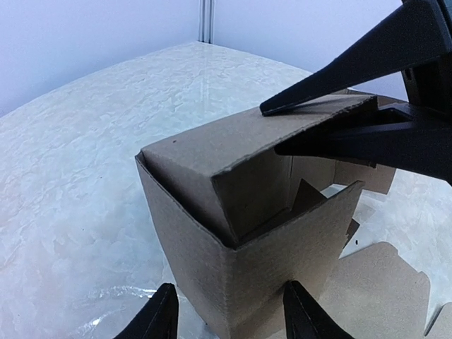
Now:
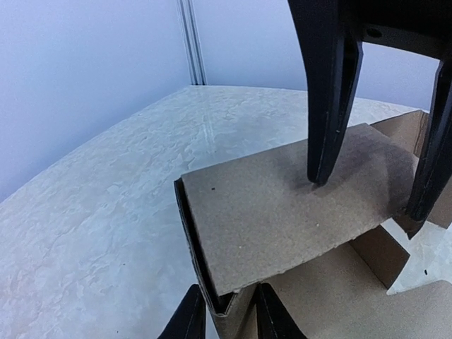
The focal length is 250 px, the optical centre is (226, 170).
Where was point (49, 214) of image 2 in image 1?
[44, 131]
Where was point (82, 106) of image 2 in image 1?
[91, 41]
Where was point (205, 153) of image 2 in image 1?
[193, 101]
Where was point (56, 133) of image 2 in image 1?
[62, 62]
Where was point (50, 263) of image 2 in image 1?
[37, 171]
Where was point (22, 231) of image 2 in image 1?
[17, 143]
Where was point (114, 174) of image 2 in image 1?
[108, 105]
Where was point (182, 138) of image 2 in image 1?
[176, 85]
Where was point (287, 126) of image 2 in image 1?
[272, 94]
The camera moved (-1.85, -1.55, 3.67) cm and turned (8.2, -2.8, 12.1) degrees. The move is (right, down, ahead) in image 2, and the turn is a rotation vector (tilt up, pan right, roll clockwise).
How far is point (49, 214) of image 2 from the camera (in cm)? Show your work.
Match in image 1: (44, 131)
Lens distortion: too large to triangulate
Depth by eye ≈ 25.8 cm
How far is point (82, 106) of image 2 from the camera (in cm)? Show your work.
Match in image 1: (91, 41)
Lens distortion: too large to triangulate
Depth by eye ≈ 42.7 cm
